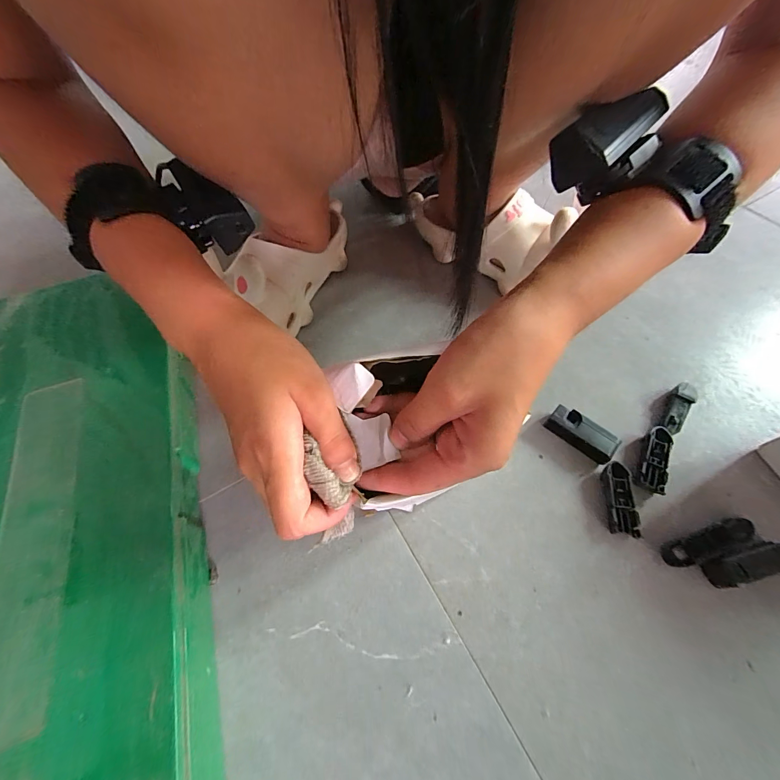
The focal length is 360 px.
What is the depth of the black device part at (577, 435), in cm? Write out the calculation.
Edges: (552, 412), (614, 456)
Real span ≈ 6.7 cm
Apparent span = √((614 − 552)² + (456 − 412)²) = 76 px
Distance from the camera = focal length × real span ÷ apparent span = 360 × 6.7 ÷ 76 = 31.7 cm
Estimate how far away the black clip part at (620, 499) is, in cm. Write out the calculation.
Edges: (613, 461), (626, 535)
Real span ≈ 6.1 cm
Apparent span = √((626 − 613)² + (535 − 461)²) = 75 px
Distance from the camera = focal length × real span ÷ apparent span = 360 × 6.1 ÷ 75 = 29.3 cm
